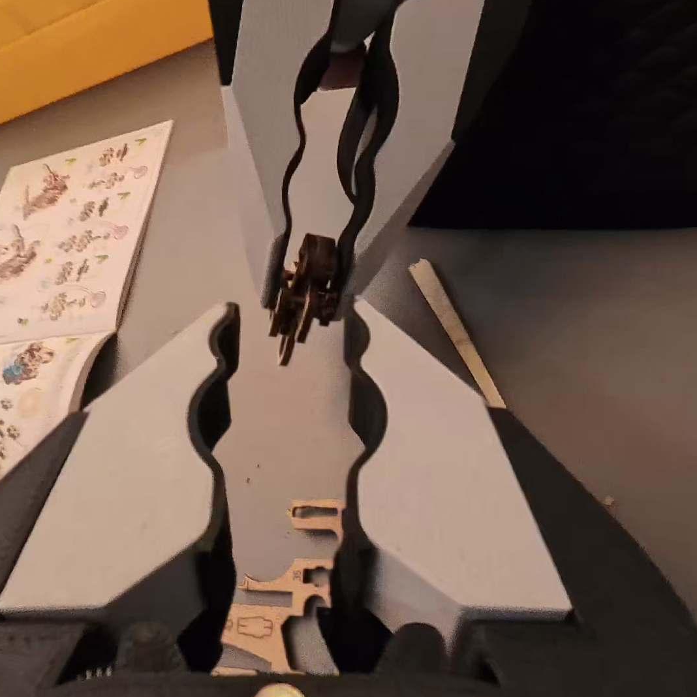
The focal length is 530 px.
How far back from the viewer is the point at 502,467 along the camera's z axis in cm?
8.5

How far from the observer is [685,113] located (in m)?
0.200

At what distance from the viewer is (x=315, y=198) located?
263mm

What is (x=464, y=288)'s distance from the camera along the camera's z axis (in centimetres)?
21.7

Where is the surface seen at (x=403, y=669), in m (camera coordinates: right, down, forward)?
(0.006, 0.035, 0.058)

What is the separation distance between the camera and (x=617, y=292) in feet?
0.651

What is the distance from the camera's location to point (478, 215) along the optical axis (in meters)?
0.222

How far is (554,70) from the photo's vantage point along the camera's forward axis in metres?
0.227

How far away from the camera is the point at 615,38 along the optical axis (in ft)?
0.741

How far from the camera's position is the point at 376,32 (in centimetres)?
16.1
